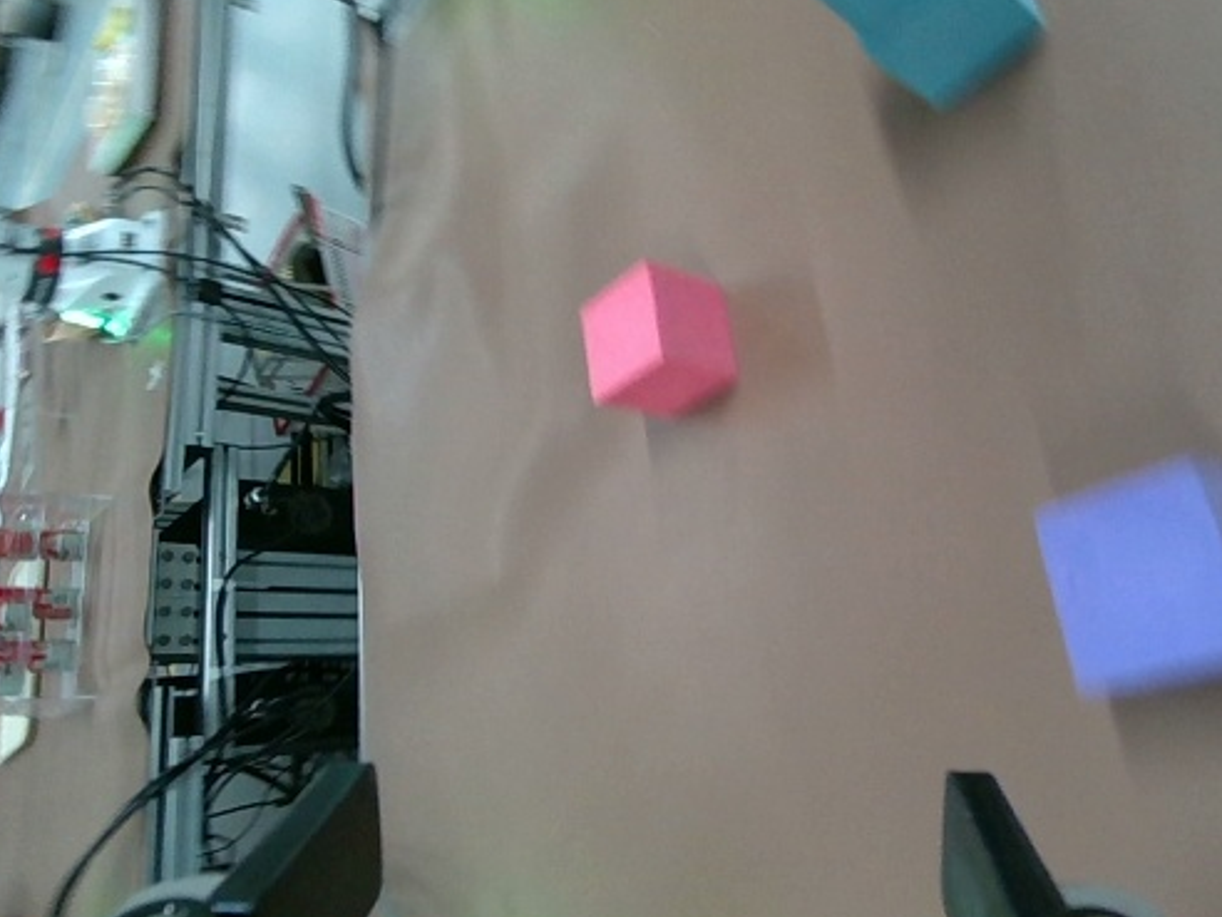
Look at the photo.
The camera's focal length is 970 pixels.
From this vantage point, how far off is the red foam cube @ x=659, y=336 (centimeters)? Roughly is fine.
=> About 50 centimeters
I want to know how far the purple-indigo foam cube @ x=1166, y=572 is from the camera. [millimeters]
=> About 300 millimeters
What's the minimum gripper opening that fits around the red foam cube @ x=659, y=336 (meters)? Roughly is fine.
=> About 0.08 meters
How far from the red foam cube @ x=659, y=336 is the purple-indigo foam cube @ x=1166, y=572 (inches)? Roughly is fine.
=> About 11 inches
